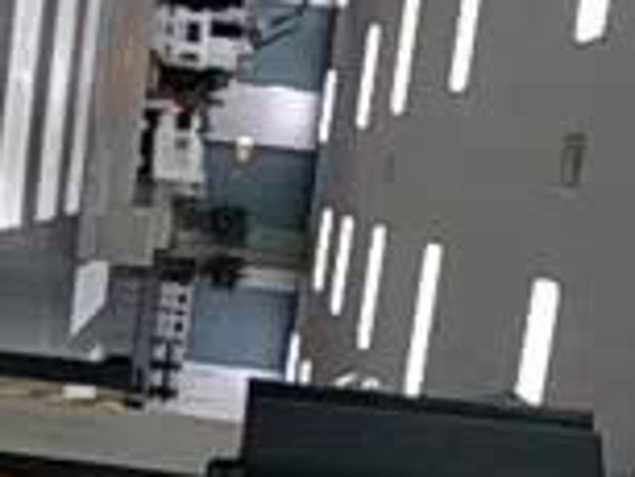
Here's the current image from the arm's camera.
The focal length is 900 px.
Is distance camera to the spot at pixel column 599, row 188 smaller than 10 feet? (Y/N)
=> N
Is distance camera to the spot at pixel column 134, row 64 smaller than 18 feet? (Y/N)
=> N
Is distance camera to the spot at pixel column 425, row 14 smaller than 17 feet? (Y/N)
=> N
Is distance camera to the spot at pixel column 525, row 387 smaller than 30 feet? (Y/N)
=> Y
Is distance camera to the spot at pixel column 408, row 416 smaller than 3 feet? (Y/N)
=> N
